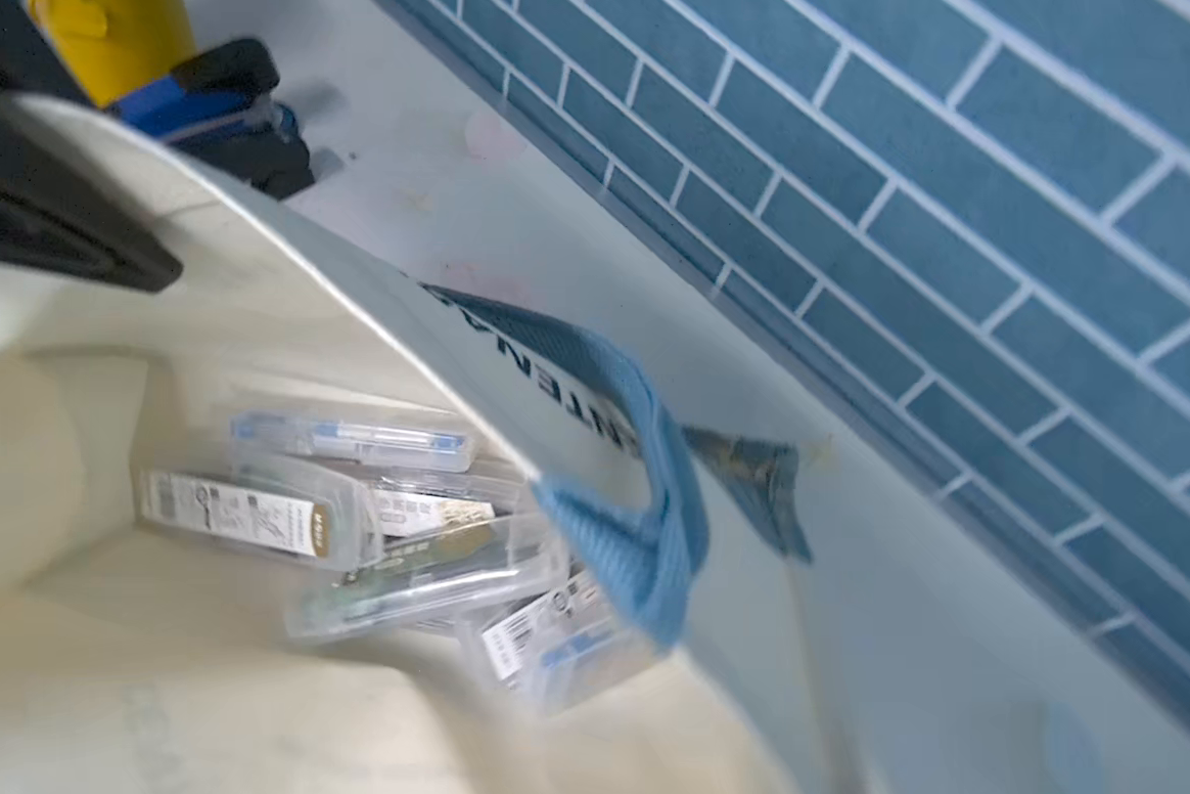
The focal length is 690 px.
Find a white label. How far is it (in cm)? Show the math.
Pixel: (203, 505)
Opposite edges: (146, 493), (329, 533)
Size in the image = sqrt((329 - 146)**2 + (533 - 493)**2) = 187 px
Physical size ~ 8.8 cm
Distance from the camera = focal length * physical size / size in the image = 690 * 8.8 / 187 = 32.5 cm
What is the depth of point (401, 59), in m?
0.591
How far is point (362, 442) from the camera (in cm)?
30.6
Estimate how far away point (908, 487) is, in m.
0.478
